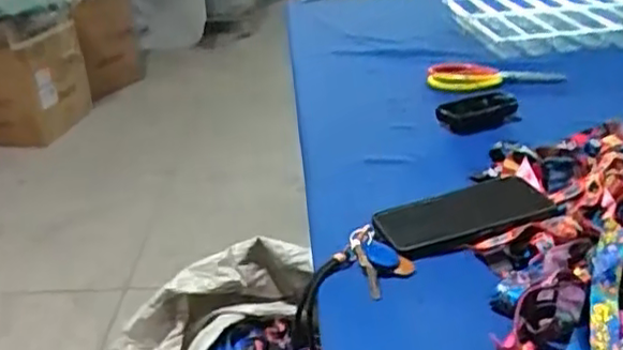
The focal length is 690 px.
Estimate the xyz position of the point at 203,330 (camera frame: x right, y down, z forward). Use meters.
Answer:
(-0.185, 0.265, 1.183)

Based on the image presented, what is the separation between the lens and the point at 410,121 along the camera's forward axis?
0.98m

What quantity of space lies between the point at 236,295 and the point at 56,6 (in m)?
1.82

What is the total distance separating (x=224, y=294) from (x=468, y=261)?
2.085ft

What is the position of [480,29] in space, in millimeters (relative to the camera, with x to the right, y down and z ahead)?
(326, -281, 1337)

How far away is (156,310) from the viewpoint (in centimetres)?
116.9

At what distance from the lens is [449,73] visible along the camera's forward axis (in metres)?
1.09

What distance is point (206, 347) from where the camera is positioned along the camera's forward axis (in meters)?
1.16

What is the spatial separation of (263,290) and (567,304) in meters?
0.72

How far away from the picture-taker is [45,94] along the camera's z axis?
8.597 ft

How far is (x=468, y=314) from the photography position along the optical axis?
1.833ft

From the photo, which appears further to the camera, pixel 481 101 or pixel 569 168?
pixel 481 101

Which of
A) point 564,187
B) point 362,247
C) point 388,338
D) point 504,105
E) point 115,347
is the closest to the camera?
point 388,338

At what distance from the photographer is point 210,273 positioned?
116.9cm

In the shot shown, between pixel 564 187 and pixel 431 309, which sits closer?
pixel 431 309

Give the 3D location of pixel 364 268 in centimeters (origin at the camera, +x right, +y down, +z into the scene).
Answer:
(4.7, 8.3, 62.1)

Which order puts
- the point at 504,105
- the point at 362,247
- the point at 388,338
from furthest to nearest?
the point at 504,105
the point at 362,247
the point at 388,338

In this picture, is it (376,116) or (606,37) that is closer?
(376,116)

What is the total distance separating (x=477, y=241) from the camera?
0.65 meters

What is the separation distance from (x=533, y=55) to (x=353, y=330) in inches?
32.49

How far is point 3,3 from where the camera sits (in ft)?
7.80

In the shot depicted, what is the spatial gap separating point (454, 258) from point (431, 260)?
0.02m

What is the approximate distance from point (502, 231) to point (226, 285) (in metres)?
0.63
